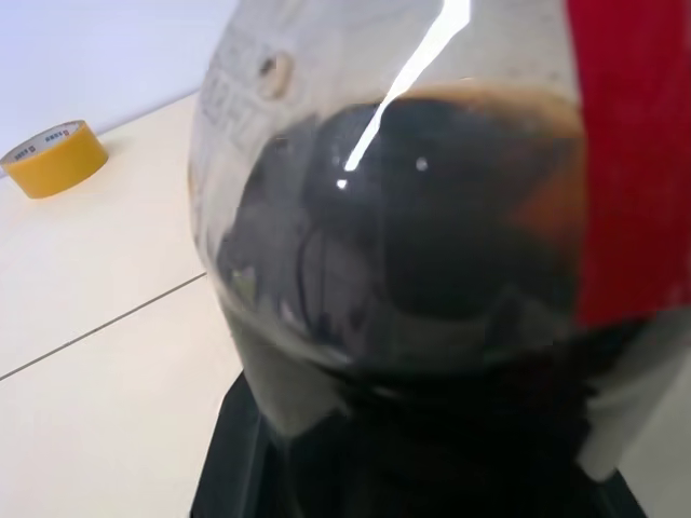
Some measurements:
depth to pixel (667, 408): 16cm
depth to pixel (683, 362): 17cm
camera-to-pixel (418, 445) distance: 5cm
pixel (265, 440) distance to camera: 6cm
